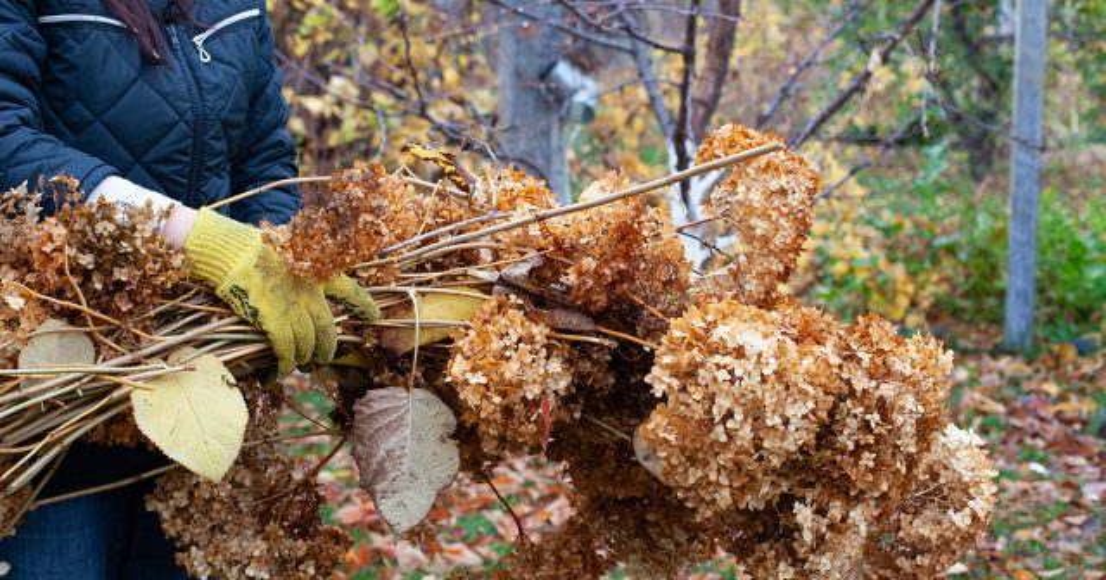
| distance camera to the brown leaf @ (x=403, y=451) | 160.4 centimetres |
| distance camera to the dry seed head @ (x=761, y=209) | 165.2 centimetres |
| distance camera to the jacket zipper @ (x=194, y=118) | 177.9 centimetres |
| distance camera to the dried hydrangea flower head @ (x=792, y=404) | 148.2 centimetres |
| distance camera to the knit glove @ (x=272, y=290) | 157.2 centimetres |
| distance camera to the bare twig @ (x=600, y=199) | 160.0 centimetres |
